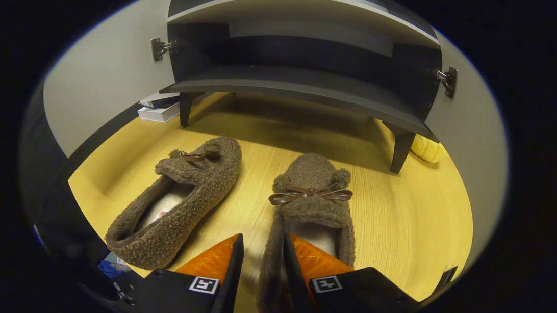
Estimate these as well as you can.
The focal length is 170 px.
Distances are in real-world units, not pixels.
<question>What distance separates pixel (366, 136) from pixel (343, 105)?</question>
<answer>7.9 in</answer>
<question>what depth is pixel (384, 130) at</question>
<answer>15.4 in</answer>
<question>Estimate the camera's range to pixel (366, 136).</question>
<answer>13.7 in</answer>
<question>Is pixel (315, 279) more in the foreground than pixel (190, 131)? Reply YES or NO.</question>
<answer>YES</answer>
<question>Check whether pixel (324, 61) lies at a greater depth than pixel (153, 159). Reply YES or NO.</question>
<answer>YES</answer>
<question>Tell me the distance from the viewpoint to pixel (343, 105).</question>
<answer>7.6 in</answer>
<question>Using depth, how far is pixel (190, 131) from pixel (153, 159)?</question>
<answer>4.2 in</answer>
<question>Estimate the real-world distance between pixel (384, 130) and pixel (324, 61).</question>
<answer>11.0 in</answer>
